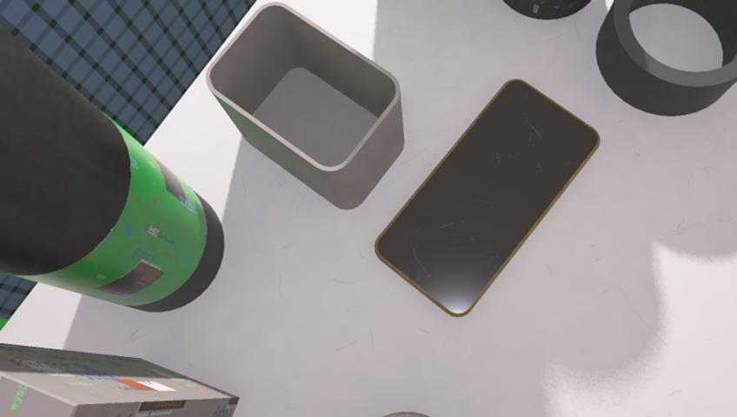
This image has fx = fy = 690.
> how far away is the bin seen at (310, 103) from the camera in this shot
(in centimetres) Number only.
48.8
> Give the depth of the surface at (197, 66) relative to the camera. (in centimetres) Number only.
98.1
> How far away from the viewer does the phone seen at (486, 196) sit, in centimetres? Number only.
45.5
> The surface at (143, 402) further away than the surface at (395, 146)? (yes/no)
No.
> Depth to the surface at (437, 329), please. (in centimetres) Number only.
44.4
